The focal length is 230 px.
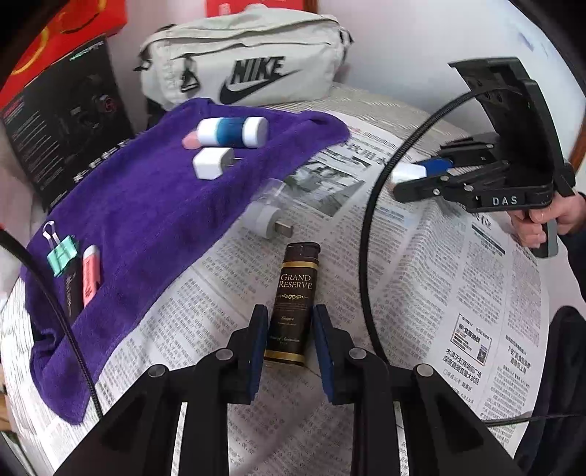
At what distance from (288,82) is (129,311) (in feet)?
1.248

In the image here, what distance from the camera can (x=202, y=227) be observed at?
14.5 centimetres

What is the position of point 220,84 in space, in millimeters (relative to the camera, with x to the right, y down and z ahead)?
(-106, -258, 258)

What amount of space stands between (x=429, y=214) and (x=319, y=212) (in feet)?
0.315

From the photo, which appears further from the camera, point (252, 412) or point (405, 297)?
point (405, 297)

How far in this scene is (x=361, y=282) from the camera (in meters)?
0.136

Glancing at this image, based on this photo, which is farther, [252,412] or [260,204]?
[260,204]

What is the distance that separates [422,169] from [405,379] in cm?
17.5

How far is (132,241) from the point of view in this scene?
0.160 metres

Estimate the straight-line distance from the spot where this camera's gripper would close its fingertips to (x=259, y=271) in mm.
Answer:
35

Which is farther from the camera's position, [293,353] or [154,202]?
[154,202]

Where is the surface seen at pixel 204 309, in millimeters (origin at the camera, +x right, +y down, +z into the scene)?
(-54, 35, 133)

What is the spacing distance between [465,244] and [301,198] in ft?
0.492

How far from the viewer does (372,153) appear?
0.222 m

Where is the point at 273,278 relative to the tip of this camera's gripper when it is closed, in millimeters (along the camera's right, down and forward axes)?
(-10, -19, 13)

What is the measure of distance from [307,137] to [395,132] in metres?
0.162

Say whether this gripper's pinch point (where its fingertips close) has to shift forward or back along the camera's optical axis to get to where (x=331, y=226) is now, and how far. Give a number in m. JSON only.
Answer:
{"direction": "forward", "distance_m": 0.035}

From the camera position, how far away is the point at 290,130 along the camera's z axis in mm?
183

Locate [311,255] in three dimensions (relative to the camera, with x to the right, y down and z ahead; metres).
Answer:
(0.013, 0.001, 0.139)

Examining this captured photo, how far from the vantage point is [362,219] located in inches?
6.60

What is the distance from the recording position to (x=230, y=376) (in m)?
0.069

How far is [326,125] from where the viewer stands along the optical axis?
0.211m

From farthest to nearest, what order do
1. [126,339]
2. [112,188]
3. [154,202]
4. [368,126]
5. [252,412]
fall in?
[368,126] > [112,188] > [154,202] > [126,339] > [252,412]

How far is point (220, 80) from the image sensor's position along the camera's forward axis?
253mm

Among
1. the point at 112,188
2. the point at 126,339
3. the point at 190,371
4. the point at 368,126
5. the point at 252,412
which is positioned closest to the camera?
the point at 190,371

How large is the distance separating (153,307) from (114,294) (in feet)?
0.108

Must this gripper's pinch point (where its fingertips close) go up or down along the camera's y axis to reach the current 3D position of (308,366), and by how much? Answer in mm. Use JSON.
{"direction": "down", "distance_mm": 25}
